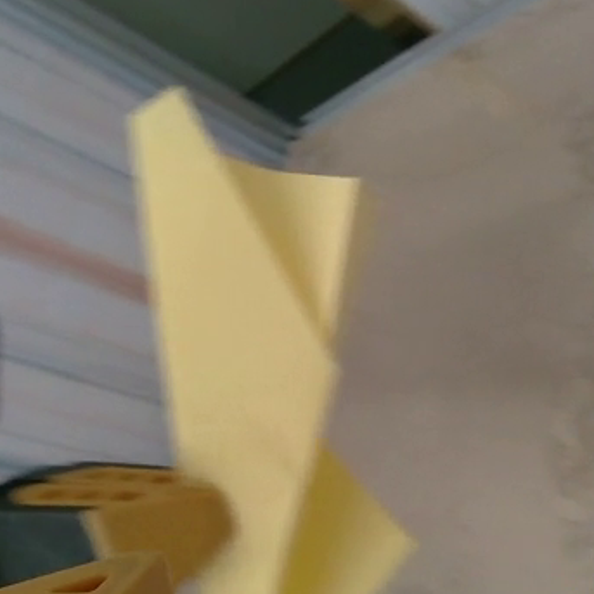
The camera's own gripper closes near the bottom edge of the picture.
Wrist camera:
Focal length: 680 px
The approach-axis offset between the TCP and the paper located at <248, 245> is 12.6cm.
Taken left-right from the claw, the paper located at <248, 245> is located 4.2cm left.
